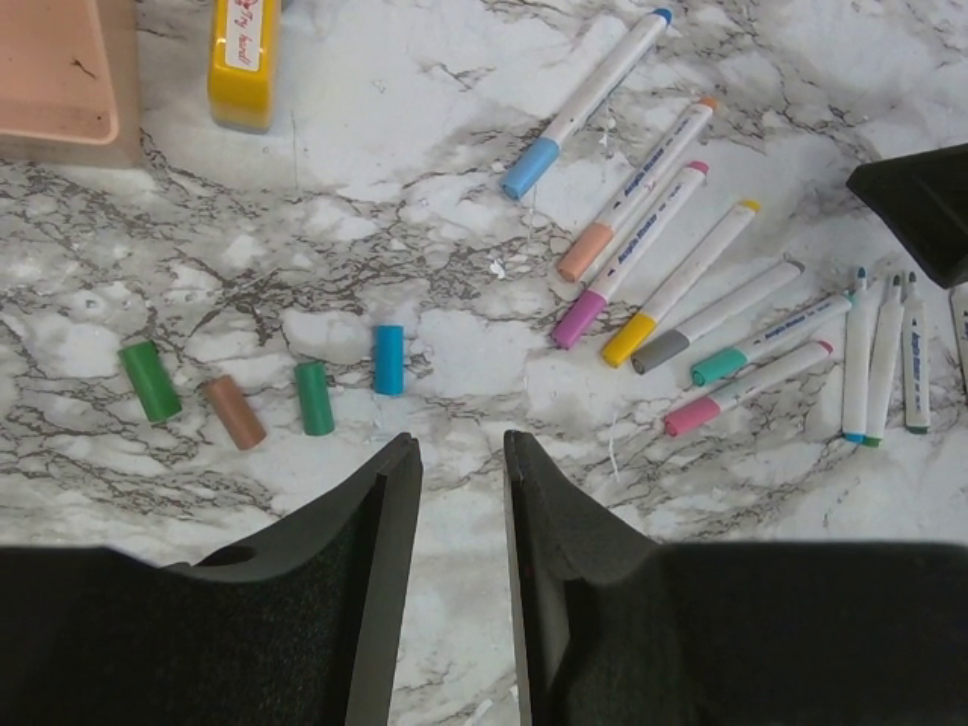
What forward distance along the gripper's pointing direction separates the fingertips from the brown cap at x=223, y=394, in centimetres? Still 6.3 centimetres.
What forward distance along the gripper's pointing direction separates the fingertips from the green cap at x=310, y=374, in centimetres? Still 7.6 centimetres.
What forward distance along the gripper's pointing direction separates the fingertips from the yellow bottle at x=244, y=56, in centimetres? Still 11.4 centimetres.
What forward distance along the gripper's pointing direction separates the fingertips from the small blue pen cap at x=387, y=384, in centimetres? Still 8.1 centimetres.
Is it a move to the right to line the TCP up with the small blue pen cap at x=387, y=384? Nope
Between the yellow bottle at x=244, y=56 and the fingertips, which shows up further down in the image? In the image, the fingertips appear further down.
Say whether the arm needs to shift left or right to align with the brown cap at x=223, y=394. Left.
